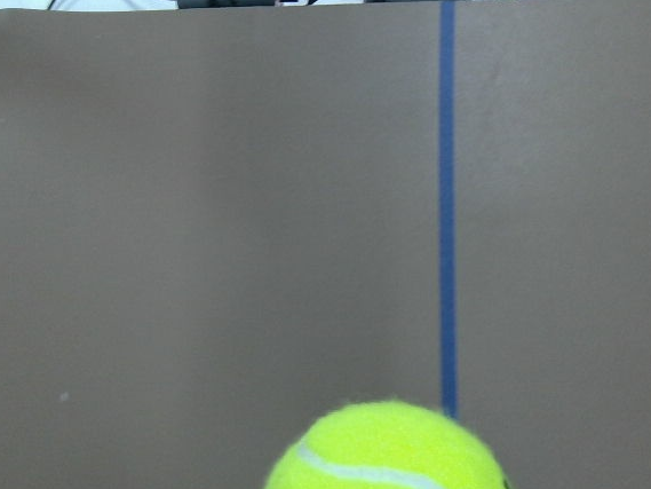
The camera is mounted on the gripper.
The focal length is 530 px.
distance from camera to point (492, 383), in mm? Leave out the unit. 342
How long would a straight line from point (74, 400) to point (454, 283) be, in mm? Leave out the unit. 280
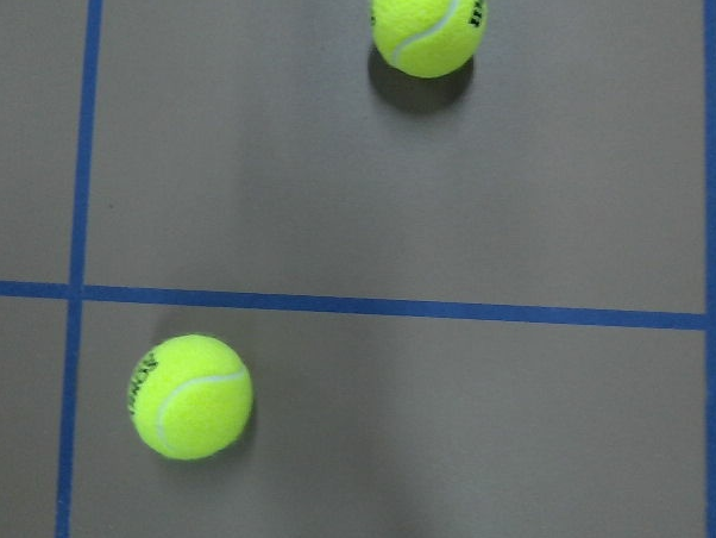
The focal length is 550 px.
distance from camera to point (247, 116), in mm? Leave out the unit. 357
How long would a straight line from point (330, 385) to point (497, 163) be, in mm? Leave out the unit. 177
